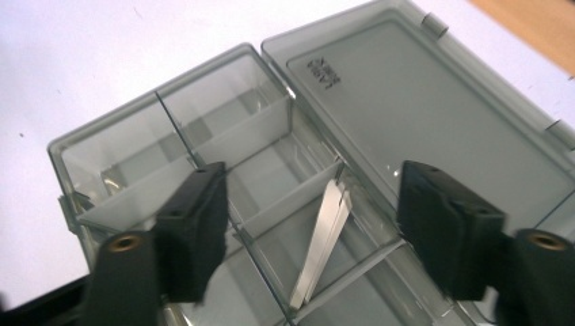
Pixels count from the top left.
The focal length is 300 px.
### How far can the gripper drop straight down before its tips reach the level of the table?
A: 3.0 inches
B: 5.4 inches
A

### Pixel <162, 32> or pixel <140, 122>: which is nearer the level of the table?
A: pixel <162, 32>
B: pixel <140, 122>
A

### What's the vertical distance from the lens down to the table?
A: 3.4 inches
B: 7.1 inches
B

